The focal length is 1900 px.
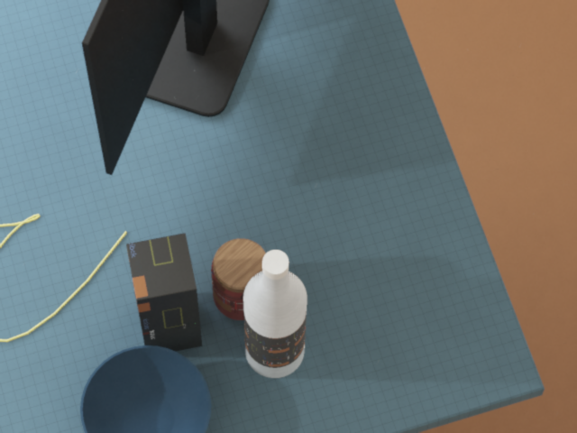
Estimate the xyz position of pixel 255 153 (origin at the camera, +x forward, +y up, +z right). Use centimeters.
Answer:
(255.4, 8.4, -4.4)

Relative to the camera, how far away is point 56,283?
8.125 feet

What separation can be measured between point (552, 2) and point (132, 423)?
1.428m

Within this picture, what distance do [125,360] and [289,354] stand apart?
0.210m

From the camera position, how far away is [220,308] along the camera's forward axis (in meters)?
2.447

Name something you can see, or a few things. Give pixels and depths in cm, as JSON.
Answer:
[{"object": "jar", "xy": [234, 274], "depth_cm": 236.6}, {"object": "box", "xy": [166, 292], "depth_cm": 225.5}]

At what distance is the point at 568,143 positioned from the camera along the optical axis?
11.017 feet

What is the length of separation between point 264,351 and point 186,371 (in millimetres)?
115

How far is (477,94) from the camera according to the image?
11.140 ft

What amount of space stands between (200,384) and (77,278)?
0.765 ft

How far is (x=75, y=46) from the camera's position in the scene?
2.616m

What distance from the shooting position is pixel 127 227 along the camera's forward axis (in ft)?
8.232

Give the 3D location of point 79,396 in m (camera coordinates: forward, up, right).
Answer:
(2.416, -0.229, -0.265)

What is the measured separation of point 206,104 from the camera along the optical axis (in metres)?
2.571

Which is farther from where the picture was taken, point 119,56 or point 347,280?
point 347,280

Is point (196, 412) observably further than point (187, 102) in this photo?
No

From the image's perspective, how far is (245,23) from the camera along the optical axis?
2.621 meters

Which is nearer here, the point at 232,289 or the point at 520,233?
the point at 232,289
